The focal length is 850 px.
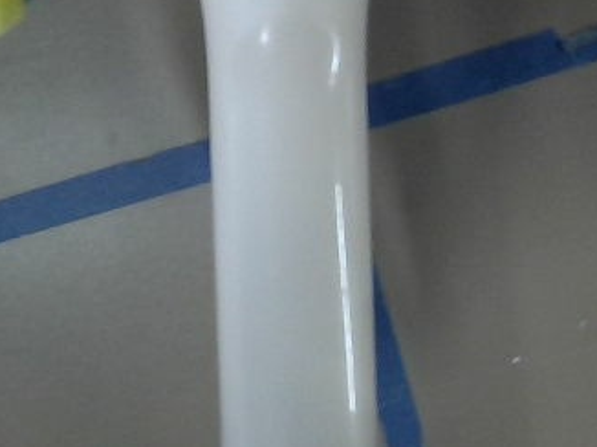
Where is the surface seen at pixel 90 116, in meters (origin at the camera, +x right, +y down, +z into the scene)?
(-0.045, -0.023, 0.181)

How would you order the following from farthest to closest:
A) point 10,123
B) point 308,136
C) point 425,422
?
1. point 425,422
2. point 10,123
3. point 308,136

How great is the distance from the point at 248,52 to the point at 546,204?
0.099m

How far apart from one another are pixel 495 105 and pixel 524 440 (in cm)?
9.1

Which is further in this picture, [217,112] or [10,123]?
[10,123]

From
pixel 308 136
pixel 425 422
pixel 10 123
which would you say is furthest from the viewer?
pixel 425 422

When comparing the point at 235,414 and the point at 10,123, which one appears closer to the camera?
the point at 235,414

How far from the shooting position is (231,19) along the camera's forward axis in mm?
126

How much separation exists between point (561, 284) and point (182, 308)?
0.090m

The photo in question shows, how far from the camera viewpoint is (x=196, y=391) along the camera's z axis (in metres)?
0.212

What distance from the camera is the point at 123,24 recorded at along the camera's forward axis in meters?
0.174

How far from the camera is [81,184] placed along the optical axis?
0.187 metres

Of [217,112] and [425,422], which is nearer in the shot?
[217,112]

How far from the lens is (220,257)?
12.9 centimetres

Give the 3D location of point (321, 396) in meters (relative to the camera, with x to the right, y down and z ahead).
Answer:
(0.003, 0.025, 0.126)

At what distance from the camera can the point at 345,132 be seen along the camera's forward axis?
12.6cm

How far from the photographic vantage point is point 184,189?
0.190 m

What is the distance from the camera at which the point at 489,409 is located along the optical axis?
0.722ft

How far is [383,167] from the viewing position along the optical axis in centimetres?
19.1

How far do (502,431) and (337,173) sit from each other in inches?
4.87

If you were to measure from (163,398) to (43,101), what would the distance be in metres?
0.080

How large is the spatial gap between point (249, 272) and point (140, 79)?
71 mm

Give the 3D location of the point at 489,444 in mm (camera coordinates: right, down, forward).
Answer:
(49, 57, 225)
